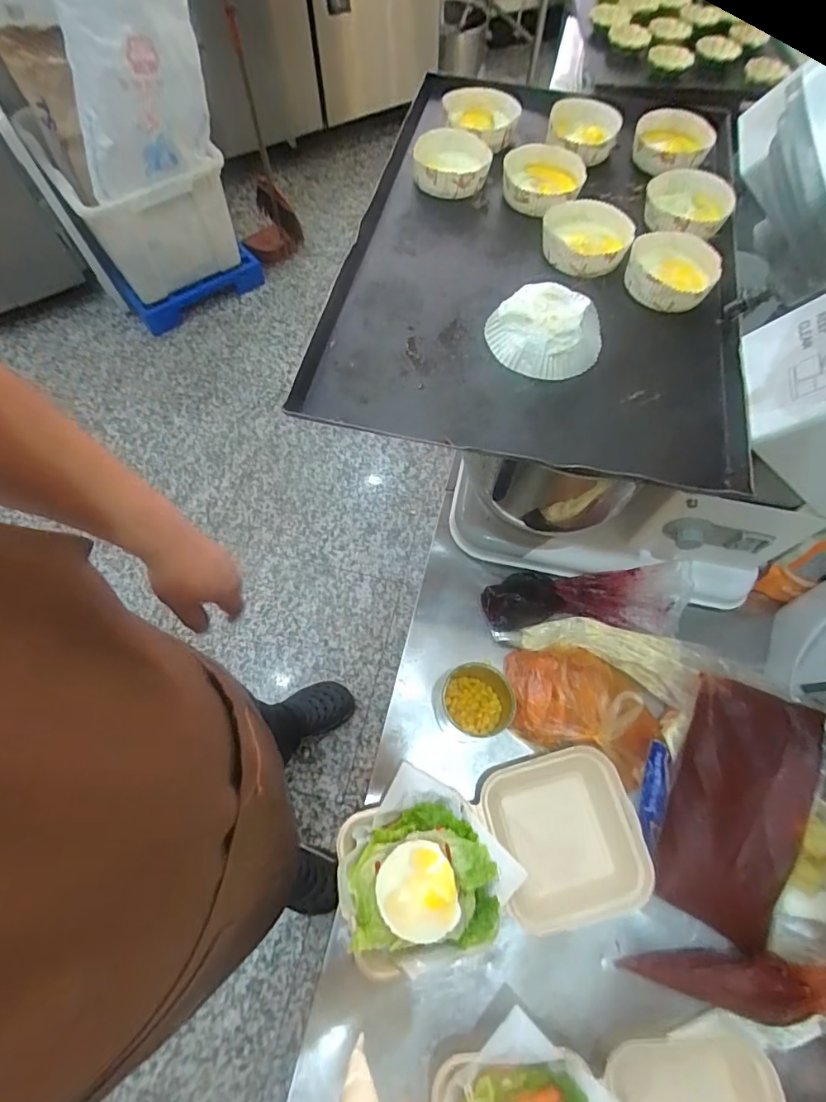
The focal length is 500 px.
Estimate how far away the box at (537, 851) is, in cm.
51.4
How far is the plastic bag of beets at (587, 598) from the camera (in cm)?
62.2
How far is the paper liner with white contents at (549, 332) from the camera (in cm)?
49.1
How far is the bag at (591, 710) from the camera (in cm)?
56.0
